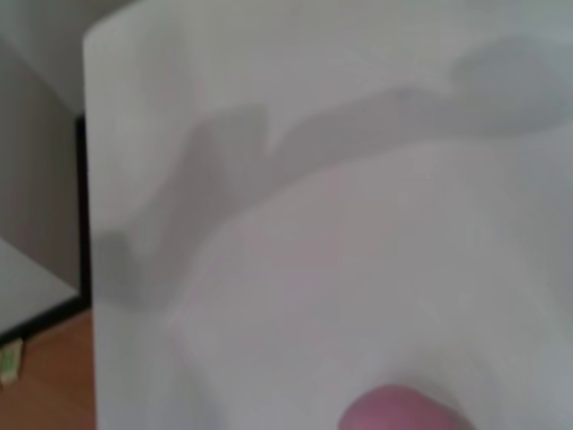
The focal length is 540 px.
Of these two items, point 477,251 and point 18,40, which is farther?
point 18,40

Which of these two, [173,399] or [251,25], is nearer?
[173,399]

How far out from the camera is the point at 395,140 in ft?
1.337

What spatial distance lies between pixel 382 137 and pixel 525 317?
0.557 ft

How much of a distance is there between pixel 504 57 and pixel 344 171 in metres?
0.147

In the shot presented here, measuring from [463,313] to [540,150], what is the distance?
0.123 m

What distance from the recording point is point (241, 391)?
34.7 centimetres

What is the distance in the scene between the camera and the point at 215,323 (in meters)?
0.380

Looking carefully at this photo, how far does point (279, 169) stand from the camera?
0.436 meters

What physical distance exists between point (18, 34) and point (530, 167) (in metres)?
1.416

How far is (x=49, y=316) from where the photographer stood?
4.546 ft

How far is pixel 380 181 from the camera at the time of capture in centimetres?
39.3

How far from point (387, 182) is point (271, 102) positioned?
15.0cm

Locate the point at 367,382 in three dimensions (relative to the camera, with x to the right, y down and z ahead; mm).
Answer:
(44, 98, 321)

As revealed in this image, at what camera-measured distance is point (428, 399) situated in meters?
0.302

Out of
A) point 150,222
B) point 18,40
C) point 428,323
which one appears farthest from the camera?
point 18,40

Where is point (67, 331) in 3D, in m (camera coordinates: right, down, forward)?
(-0.552, 0.284, 1.343)

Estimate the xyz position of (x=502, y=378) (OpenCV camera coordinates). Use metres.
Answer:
(0.113, 0.088, 0.296)

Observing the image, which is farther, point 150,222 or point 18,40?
point 18,40

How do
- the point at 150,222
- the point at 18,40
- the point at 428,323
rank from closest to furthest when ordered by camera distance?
the point at 428,323 < the point at 150,222 < the point at 18,40

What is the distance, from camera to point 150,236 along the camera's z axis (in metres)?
0.450

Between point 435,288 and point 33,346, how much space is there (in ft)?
4.225

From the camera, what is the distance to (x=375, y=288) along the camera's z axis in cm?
35.0
